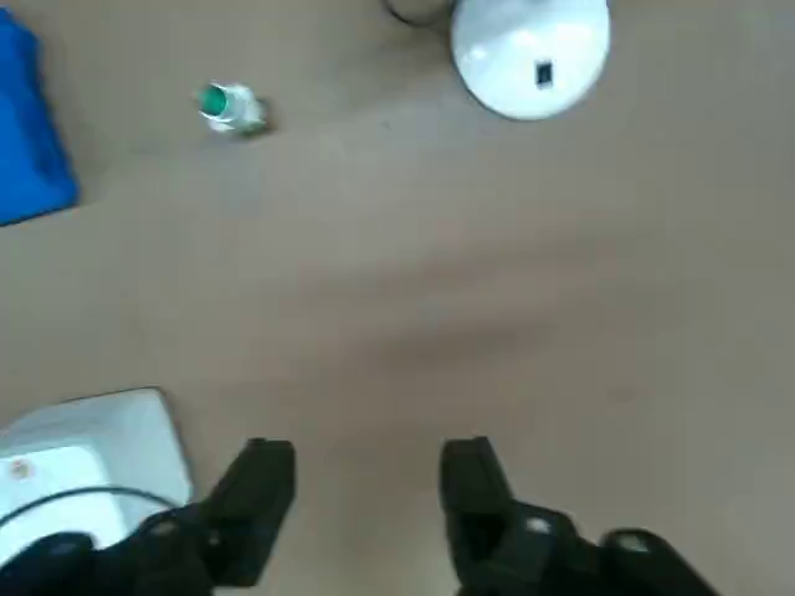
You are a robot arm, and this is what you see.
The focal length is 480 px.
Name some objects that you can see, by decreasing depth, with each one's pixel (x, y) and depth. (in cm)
- white plastic box: [127, 438]; 44.4 cm
- blue cloth: [36, 178]; 43.9 cm
- white round lamp base: [524, 60]; 42.9 cm
- small bottle with green cap: [234, 108]; 38.8 cm

